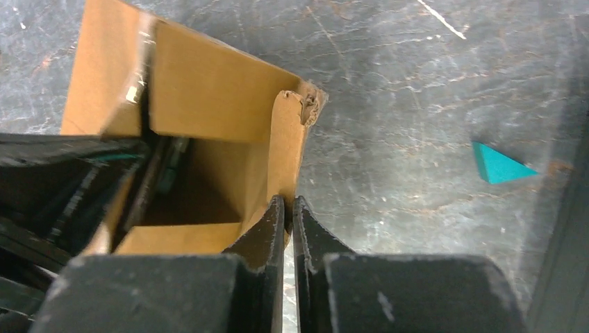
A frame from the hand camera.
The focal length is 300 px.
> I'm trying to figure out if the spot at pixel 44,242 or the small teal triangular block located at 498,166 is closer to the camera. Which?
The spot at pixel 44,242
> camera to the spot at pixel 75,220 distance pls
15.8 cm
> The spot at pixel 353,61 farther than the spot at pixel 28,283 by?
14.9 cm
> How far away does the spot at pixel 114,161 sit from the point where this was shot?
17.8 cm
> Of the two, the spot at pixel 334,209 and the spot at pixel 57,157, which one is farther back?
The spot at pixel 334,209
